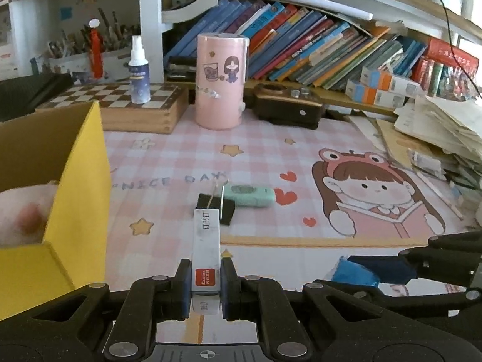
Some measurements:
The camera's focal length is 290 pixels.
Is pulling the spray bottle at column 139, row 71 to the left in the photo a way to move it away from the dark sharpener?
Yes

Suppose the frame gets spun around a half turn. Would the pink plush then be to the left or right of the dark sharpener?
Right

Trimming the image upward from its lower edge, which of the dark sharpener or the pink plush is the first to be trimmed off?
The pink plush

